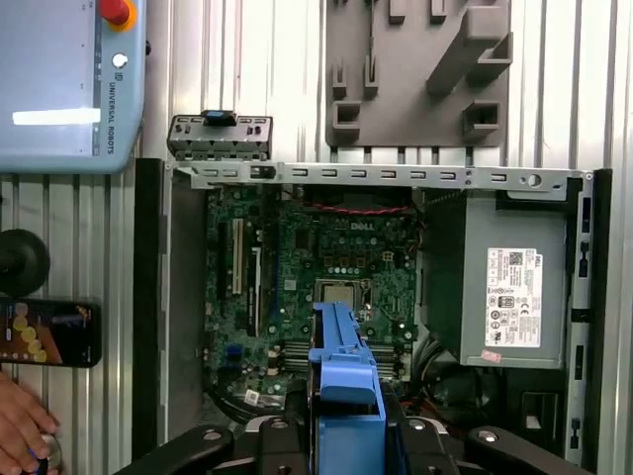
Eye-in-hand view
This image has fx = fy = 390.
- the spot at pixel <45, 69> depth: 0.445 metres
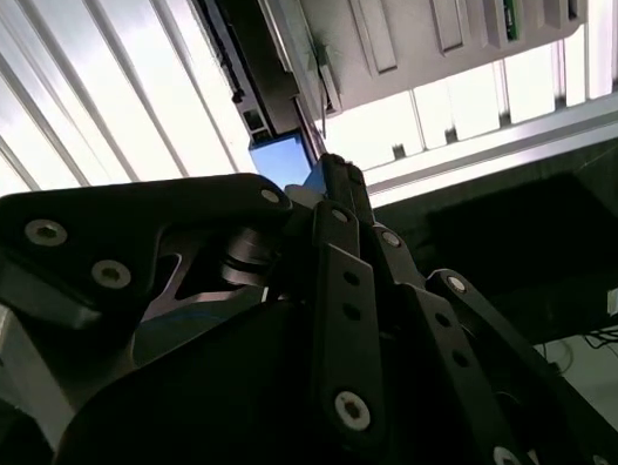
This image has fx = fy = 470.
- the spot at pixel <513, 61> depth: 0.309 metres
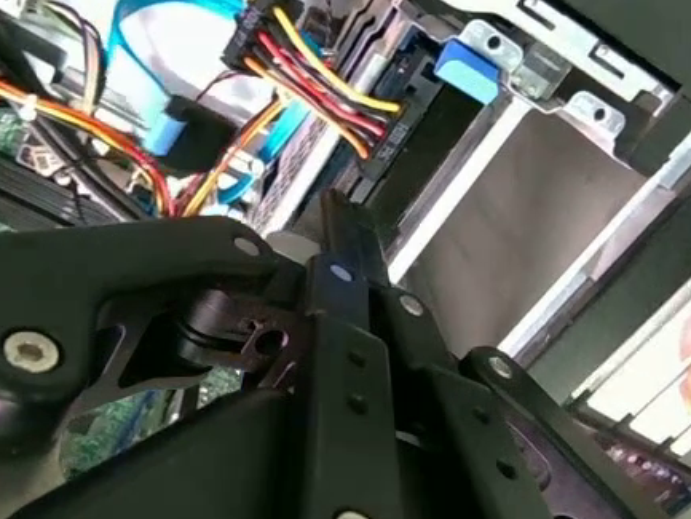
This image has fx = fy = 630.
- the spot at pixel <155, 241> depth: 0.099 metres
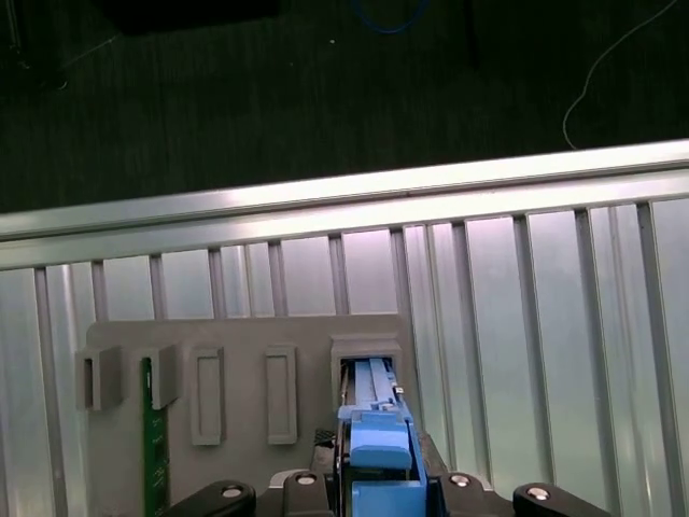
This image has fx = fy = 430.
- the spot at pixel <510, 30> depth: 1.065 metres
